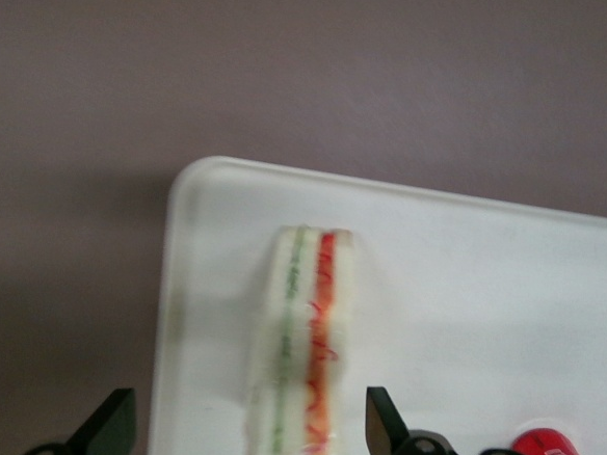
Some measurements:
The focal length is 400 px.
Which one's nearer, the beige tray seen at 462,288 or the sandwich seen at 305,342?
sandwich

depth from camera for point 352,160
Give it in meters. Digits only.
0.275

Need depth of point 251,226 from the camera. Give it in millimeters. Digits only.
280

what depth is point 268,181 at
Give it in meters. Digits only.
0.276

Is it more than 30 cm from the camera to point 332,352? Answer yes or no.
no

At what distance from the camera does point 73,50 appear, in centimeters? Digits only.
26.3

